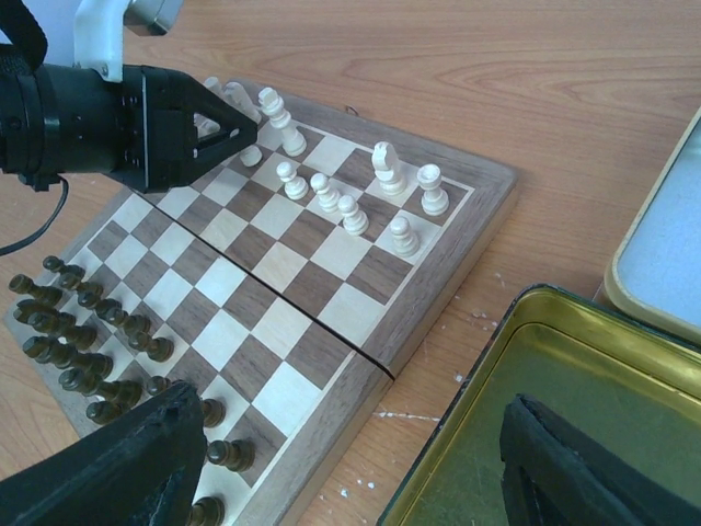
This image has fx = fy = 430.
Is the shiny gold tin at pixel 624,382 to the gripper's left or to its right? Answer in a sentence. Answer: Horizontally, the shiny gold tin at pixel 624,382 is offset from the gripper to the right.
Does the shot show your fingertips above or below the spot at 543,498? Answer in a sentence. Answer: The fingertips appear above the spot at 543,498 in the shot.
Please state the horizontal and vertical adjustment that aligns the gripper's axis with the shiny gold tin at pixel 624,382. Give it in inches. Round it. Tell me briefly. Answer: Move 5 inches to the right and 3 inches down.
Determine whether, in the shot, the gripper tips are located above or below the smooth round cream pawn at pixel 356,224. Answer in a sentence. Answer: In the shot, the gripper tips are below the smooth round cream pawn at pixel 356,224.
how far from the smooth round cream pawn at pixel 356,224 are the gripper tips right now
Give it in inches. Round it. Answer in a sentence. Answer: Distance from the claw tips to the smooth round cream pawn at pixel 356,224 is estimated at 7 inches.
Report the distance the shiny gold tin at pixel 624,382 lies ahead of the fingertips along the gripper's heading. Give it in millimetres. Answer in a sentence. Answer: Projected onto the approach axis, the distance from the fingertips to the shiny gold tin at pixel 624,382 comes to 89 millimetres.
